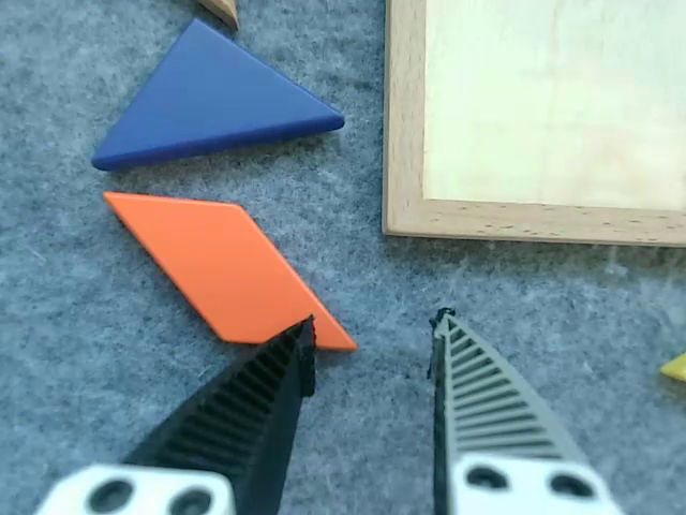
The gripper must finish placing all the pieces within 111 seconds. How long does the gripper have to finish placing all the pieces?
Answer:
It has 111 seconds to place all the pieces.
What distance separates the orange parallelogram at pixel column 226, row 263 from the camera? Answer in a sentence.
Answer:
By my estimate, the orange parallelogram at pixel column 226, row 263 is 12.2 cm from the camera.
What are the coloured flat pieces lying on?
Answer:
They are lying on a mottled blue-grey, felt-like surface.
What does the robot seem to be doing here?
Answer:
It seems to be picking up flat puzzle pieces, perhaps to place them in the wooden frame.
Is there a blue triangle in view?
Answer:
Yes, there is.
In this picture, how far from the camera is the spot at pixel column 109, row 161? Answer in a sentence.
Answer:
The spot at pixel column 109, row 161 sits 12.2 cm from the camera.
